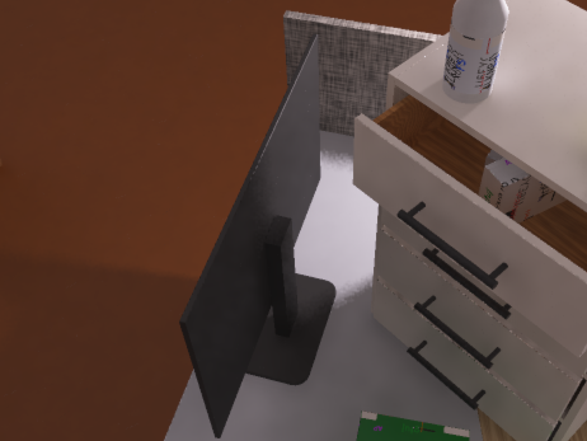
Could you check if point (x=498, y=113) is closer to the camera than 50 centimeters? no
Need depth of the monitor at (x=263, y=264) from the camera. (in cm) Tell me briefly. That's 116.4 centimeters.
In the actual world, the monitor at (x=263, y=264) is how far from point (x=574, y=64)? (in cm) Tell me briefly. About 52.5 centimeters, straight-line.
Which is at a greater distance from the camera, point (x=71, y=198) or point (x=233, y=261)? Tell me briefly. Point (x=71, y=198) is the farther one.
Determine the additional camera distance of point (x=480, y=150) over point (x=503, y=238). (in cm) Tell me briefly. 21.8 centimeters more distance.
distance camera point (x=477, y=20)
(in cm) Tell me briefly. It's 81.8 centimeters away.
